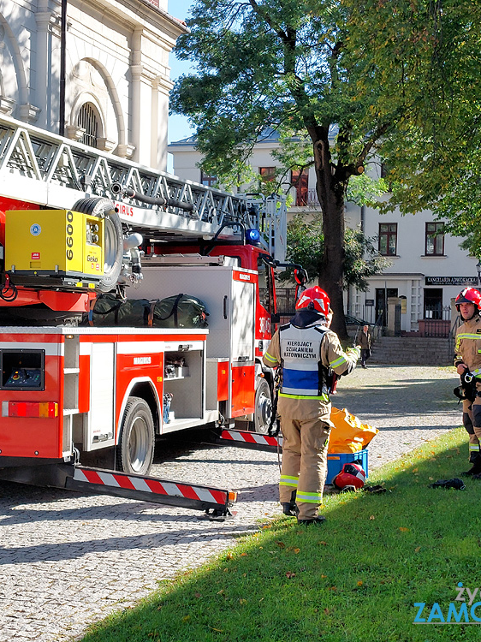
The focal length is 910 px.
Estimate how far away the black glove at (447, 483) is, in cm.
835.2
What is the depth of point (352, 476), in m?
8.27
